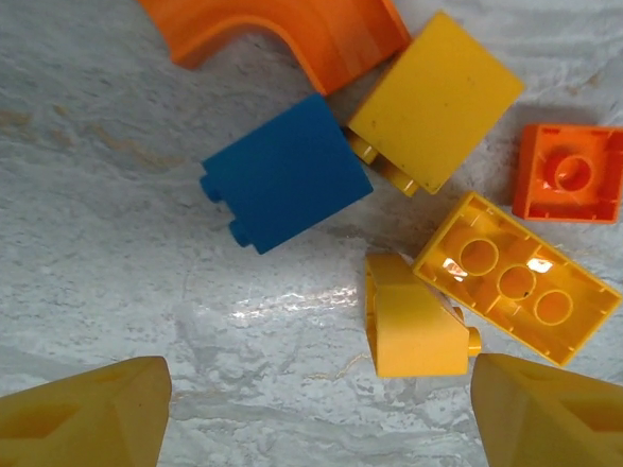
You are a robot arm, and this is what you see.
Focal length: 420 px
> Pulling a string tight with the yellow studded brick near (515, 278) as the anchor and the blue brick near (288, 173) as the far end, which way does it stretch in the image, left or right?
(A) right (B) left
B
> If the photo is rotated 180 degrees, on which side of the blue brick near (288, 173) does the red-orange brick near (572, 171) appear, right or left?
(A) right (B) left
B
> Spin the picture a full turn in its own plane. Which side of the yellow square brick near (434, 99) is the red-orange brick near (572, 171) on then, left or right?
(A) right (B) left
A
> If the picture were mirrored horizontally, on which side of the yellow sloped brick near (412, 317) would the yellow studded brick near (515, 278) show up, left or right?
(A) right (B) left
B
